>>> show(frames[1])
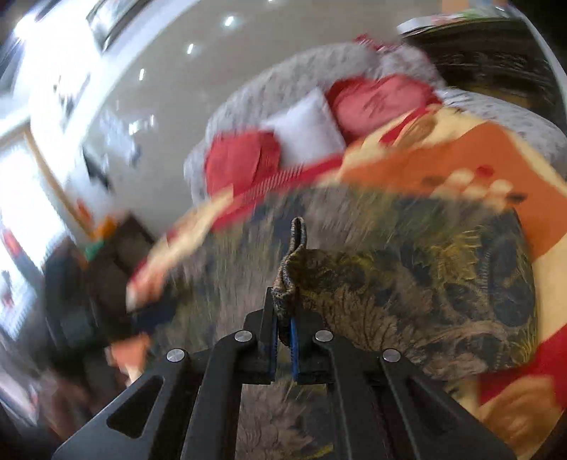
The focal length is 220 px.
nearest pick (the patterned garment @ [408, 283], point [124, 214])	the patterned garment @ [408, 283]
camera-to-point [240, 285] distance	270 mm
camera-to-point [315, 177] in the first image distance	319 mm
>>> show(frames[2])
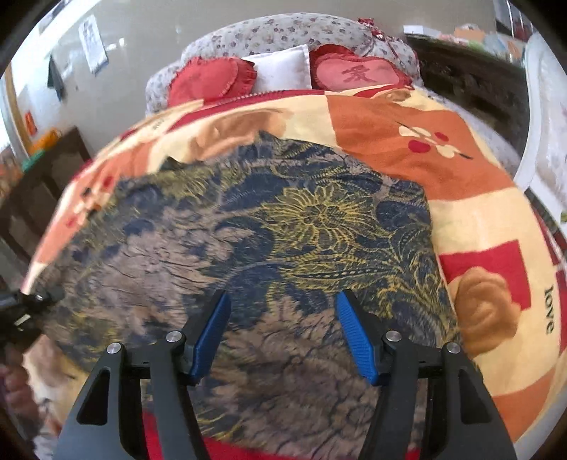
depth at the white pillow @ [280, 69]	634 mm
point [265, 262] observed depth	172 mm
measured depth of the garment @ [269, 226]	192 mm
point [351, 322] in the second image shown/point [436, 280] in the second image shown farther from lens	point [436, 280] in the second image shown
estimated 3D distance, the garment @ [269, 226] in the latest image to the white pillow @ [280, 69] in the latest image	757 mm
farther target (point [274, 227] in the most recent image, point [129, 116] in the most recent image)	point [129, 116] in the most recent image
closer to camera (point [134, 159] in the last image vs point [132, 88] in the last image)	point [134, 159] in the last image
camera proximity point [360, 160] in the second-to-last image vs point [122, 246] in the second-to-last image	point [360, 160] in the second-to-last image
